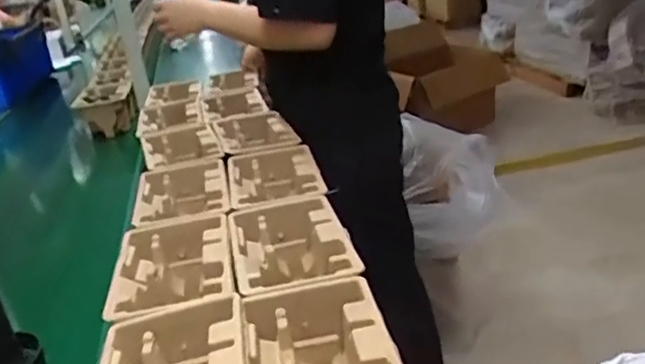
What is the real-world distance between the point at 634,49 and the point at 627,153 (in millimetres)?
474

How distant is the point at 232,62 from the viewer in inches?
100.32

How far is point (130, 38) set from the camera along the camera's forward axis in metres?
1.472

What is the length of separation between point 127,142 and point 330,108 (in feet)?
2.303

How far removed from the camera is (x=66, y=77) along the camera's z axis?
7.656 ft

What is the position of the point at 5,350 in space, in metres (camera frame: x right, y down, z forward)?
(-0.365, 0.195, 0.695)

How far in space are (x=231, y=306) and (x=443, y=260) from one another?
102.3 centimetres

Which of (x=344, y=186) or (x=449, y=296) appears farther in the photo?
(x=449, y=296)

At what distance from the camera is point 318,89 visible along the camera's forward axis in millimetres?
1071

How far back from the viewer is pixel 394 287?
1.600 metres

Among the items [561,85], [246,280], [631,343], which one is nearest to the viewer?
[246,280]

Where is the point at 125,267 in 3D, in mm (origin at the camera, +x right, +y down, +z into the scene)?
(-248, 107, 759)

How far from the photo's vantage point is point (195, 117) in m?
1.256

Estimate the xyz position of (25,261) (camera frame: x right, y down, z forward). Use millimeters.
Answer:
(-907, 243, 1843)

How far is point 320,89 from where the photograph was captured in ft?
3.508

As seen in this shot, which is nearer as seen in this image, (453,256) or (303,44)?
(303,44)

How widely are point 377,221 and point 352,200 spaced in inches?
3.65

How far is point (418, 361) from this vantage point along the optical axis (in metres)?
1.707

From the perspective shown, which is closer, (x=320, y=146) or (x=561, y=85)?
(x=320, y=146)

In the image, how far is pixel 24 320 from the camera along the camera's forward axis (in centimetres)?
177.1

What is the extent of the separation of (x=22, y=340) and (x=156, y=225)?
22.0 centimetres

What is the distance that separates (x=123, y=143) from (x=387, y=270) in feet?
2.512

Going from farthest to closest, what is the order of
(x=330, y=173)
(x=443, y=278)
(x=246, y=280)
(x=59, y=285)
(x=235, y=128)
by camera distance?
(x=59, y=285) → (x=443, y=278) → (x=330, y=173) → (x=235, y=128) → (x=246, y=280)
